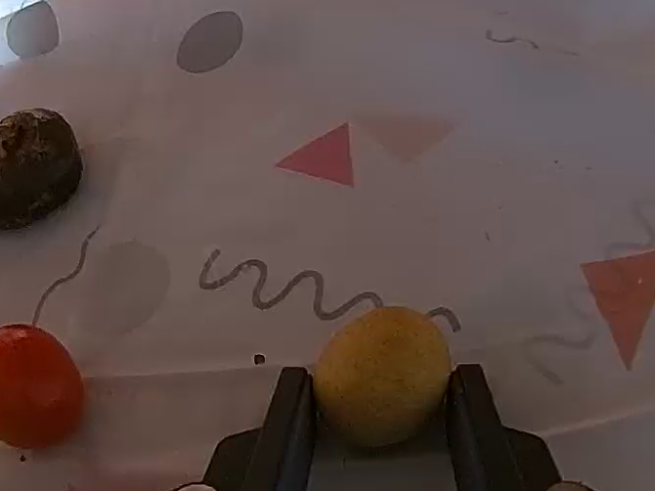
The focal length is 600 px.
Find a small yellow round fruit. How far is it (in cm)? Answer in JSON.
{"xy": [383, 376], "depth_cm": 10.9}
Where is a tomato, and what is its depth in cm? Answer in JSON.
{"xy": [23, 385], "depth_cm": 11.1}
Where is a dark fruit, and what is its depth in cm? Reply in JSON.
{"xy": [19, 170], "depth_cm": 16.5}
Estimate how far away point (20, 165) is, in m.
0.17
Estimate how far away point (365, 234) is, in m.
0.16
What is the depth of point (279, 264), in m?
0.15
